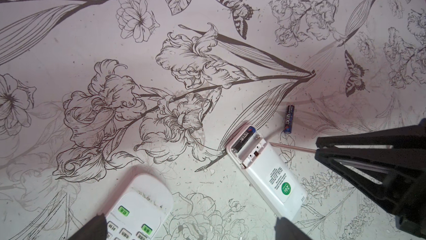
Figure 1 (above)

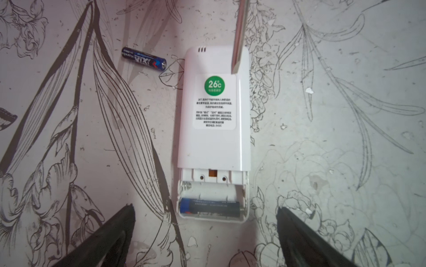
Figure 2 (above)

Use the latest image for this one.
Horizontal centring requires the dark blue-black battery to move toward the right.
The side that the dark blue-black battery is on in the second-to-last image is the right.
